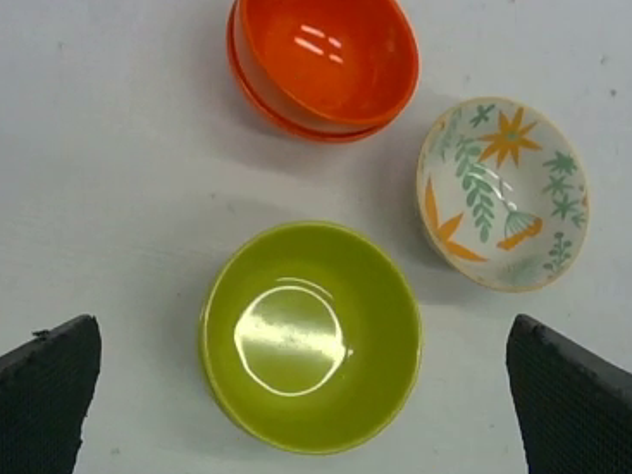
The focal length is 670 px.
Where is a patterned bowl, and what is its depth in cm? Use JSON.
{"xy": [503, 193], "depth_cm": 45.6}
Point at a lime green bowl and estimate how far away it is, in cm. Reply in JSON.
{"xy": [309, 323], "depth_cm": 37.6}
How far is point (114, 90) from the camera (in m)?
0.39
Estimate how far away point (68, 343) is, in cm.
13.2
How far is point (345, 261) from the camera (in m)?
0.36
